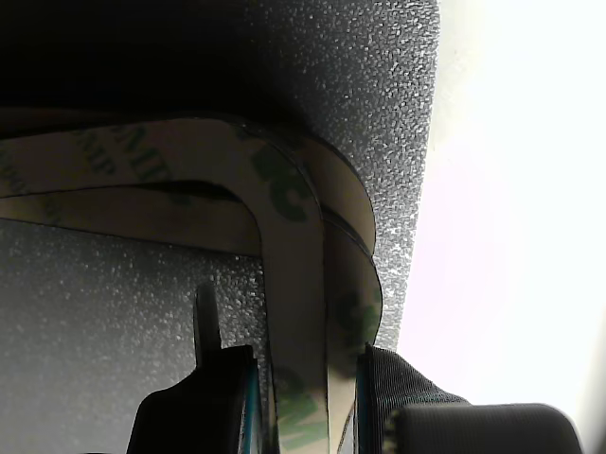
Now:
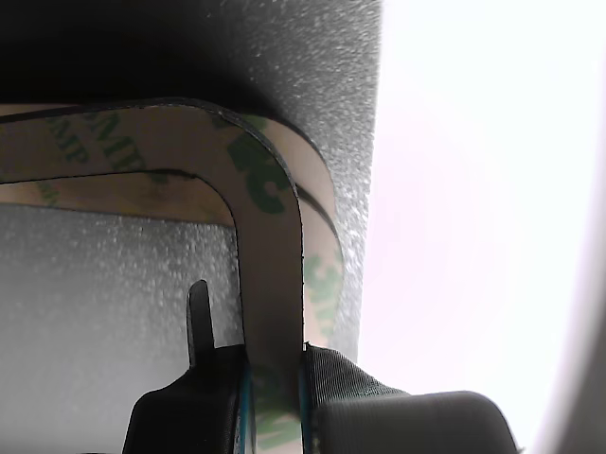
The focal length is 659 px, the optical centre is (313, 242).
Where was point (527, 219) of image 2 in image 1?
[571, 263]
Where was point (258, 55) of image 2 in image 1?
[303, 71]
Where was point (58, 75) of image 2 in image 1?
[78, 78]
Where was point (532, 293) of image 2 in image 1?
[568, 340]
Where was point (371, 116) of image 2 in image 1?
[421, 147]
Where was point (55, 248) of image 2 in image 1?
[64, 270]
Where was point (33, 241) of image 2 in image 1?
[40, 261]
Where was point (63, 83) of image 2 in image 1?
[84, 88]
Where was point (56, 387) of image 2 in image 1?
[57, 417]
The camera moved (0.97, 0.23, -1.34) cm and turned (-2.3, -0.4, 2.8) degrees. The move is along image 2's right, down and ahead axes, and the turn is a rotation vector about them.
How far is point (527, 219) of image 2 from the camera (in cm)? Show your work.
In image 1: (571, 263)
Lens distortion: too large to triangulate
Depth ~ 17.4 cm
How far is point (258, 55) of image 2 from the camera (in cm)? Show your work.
In image 1: (303, 71)
Lens distortion: too large to triangulate
Depth ~ 14.4 cm
